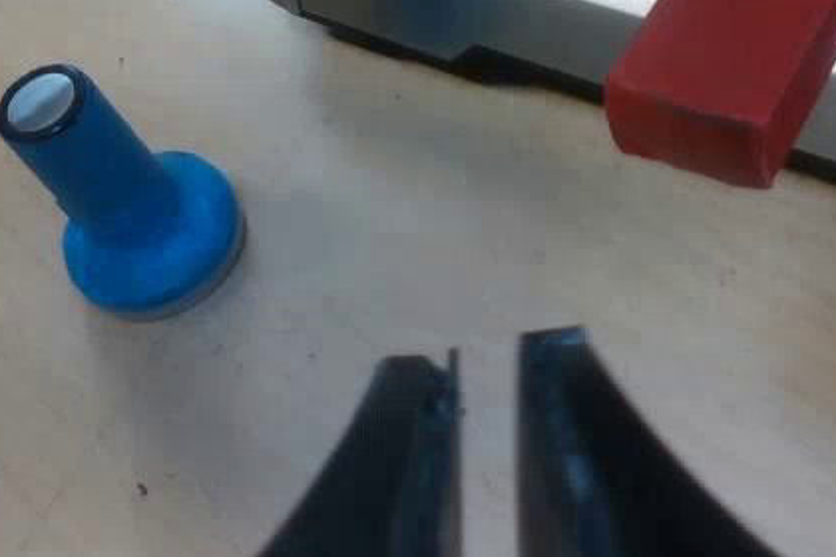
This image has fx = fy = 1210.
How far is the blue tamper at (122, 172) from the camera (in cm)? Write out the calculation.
Real span: about 7.4 cm
Endpoints: (69, 65), (188, 306)
Span in the image = sqrt((188 - 69)^2 + (306 - 65)^2) = 269 px
Depth = focal length * real span / span in the image = 1210 * 7.4 / 269 = 33.3 cm
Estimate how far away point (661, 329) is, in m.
0.303
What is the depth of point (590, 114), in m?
0.346
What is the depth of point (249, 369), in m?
0.324
